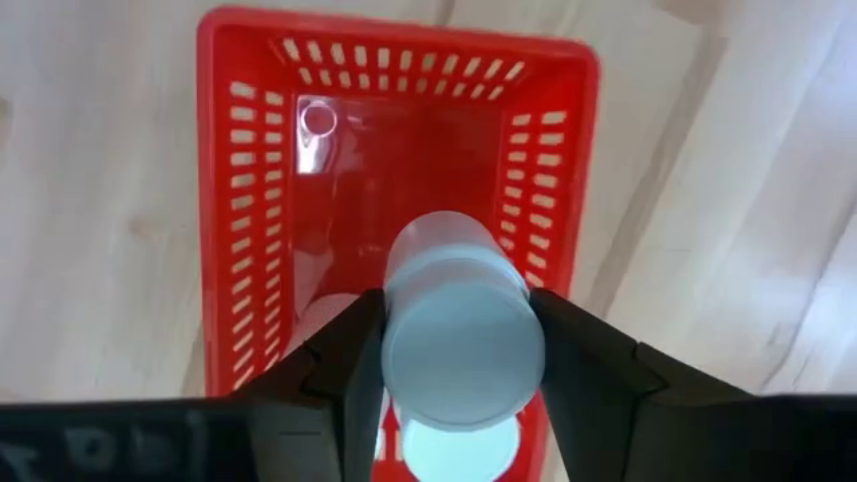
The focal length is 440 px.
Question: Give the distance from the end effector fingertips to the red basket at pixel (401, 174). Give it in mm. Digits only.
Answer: 87

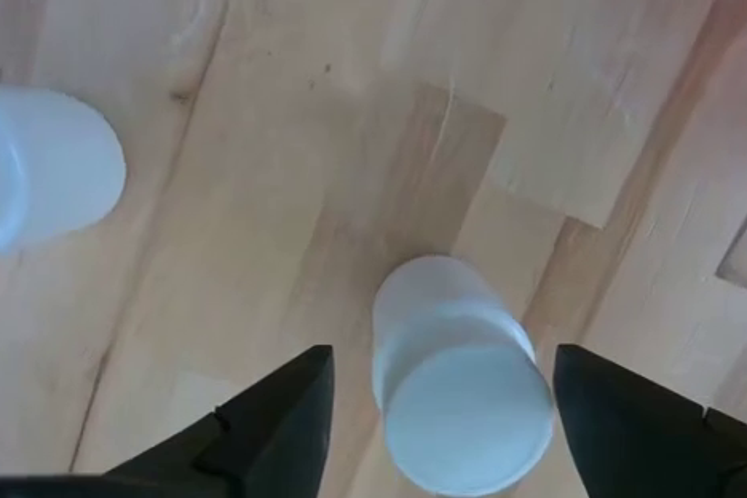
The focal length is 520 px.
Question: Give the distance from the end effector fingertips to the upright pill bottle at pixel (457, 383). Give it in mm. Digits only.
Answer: 5

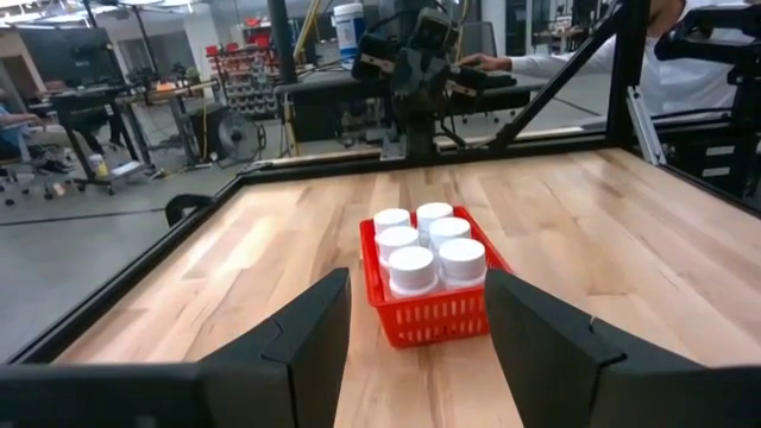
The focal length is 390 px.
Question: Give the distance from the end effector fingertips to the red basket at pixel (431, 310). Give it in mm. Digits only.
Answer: 213

